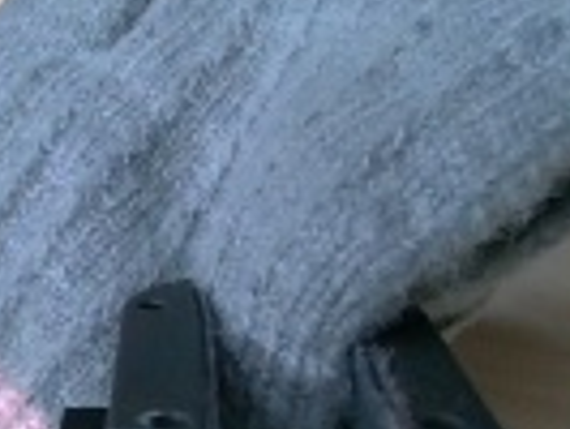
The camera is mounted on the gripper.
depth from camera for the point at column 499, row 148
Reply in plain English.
The range from the camera to the point at column 499, row 148 is 9.1 centimetres.
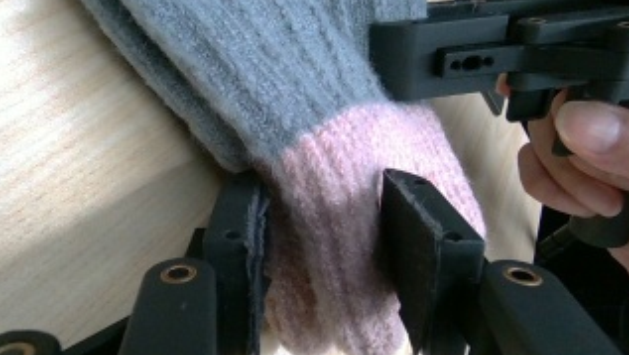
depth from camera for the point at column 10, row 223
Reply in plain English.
The range from the camera to the point at column 10, row 223 is 7.8 centimetres.
